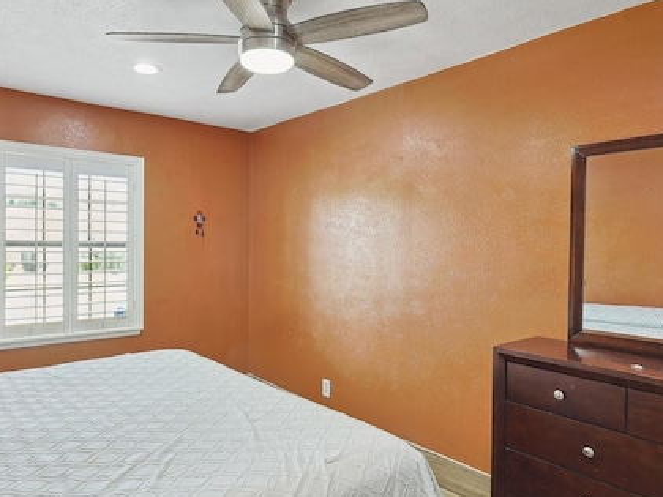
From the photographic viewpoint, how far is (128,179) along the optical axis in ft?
11.8

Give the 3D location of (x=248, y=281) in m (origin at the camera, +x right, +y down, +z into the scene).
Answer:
(-0.81, 0.32, 4.44)

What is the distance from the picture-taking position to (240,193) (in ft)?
14.4

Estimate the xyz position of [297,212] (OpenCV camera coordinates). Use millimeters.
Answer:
(-303, -305, 3956)

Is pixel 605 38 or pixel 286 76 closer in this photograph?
pixel 605 38

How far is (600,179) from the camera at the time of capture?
234 centimetres

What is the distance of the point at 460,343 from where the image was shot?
287cm

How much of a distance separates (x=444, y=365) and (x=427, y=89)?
1706mm

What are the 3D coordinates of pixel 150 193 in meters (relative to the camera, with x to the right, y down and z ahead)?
(-1.50, -0.46, 3.73)

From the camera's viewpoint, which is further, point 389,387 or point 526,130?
point 389,387

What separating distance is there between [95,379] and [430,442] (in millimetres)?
2021

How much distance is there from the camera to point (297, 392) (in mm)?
3949

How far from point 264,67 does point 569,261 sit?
1714 mm

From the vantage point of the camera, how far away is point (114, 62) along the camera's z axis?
2608 millimetres

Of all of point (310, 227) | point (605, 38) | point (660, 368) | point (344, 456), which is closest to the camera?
point (344, 456)

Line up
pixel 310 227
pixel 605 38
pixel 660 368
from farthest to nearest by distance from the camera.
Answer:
pixel 310 227 > pixel 605 38 > pixel 660 368

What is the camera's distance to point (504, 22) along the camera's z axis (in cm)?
235

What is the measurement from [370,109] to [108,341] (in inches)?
105

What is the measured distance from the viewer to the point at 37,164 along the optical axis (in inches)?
123

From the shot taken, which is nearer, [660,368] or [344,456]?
[344,456]

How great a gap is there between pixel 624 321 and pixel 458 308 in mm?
830

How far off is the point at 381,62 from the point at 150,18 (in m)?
1.31

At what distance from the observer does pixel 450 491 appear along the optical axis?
9.35ft
